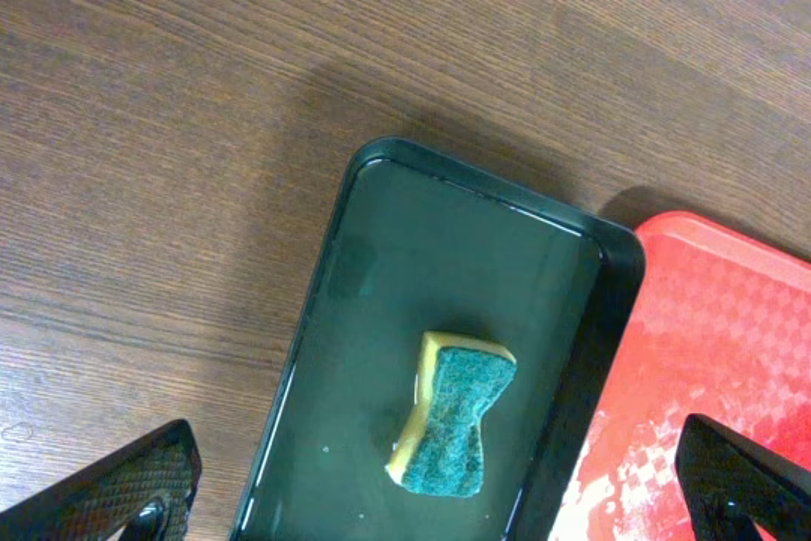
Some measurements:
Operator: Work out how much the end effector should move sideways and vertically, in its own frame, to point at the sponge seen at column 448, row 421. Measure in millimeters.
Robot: 5 mm right, 134 mm down.
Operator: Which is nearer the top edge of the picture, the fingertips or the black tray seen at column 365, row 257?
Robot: The black tray seen at column 365, row 257.
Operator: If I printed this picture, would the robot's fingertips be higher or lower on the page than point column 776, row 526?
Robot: Higher.
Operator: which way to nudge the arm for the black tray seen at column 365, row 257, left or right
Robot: Left.
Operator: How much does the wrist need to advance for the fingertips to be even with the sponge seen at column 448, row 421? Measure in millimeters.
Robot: 148 mm.
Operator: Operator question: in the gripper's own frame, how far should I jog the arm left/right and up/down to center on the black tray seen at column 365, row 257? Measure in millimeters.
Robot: 44 mm left, 48 mm down.
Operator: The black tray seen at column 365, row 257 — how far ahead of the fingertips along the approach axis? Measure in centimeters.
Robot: 19.2 cm.
